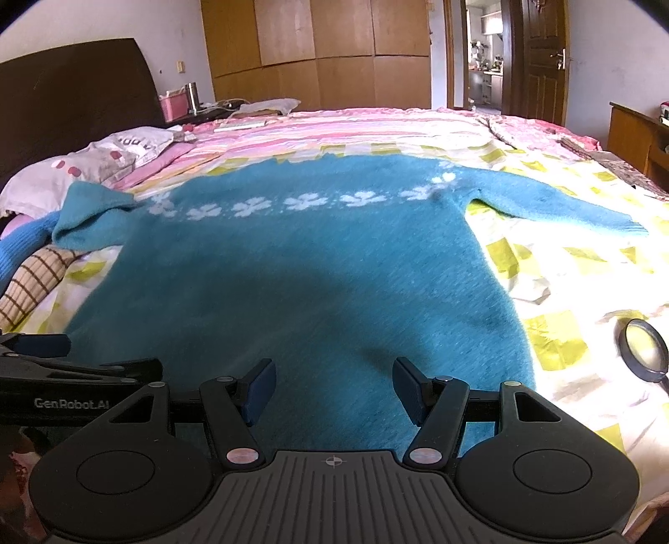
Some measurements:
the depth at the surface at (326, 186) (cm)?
roughly 41.9cm

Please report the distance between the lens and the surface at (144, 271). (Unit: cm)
roughly 30.2cm

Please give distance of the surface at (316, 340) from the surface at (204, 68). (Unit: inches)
roughly 101.8in

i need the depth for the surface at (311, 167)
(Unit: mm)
roughly 488mm

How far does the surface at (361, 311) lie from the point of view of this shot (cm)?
roughly 22.9cm

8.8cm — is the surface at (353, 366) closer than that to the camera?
no

